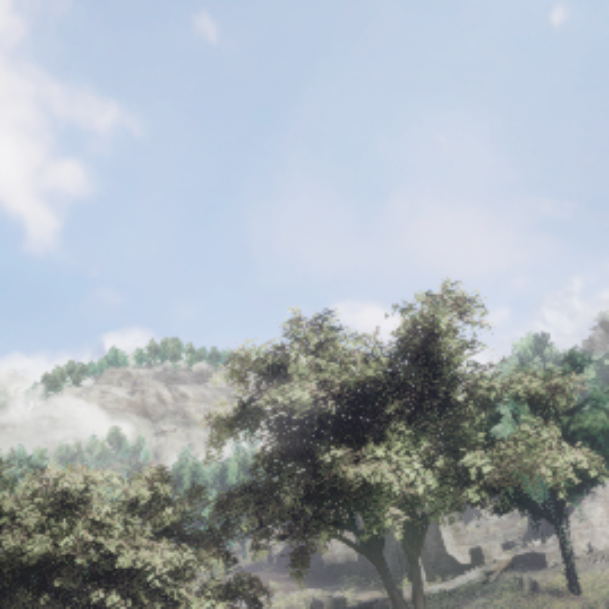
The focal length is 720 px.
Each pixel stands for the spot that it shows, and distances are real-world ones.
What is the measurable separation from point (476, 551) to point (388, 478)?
75.5 feet

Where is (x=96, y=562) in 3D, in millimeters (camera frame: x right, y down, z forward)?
(-6613, 8239, 21762)

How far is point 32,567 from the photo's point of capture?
22.1m

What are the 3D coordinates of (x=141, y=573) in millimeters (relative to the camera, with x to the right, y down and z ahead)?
(-5063, 8346, 21335)

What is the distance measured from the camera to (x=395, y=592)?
24.0 meters

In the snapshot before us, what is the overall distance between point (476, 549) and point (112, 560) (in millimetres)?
26570

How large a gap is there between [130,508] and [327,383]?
7.73 metres

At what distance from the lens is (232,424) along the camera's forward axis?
25.3m

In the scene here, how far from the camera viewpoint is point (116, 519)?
867 inches

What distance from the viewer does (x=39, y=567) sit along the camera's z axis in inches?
879

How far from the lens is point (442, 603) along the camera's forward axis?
112 feet

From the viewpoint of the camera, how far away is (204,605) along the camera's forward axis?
22318mm

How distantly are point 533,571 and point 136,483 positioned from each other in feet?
77.4

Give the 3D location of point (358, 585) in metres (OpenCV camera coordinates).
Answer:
(3.41, 20.37, 52.31)

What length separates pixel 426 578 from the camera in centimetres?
4768

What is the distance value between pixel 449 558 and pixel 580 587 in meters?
14.5

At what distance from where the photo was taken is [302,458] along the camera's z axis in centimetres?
2647
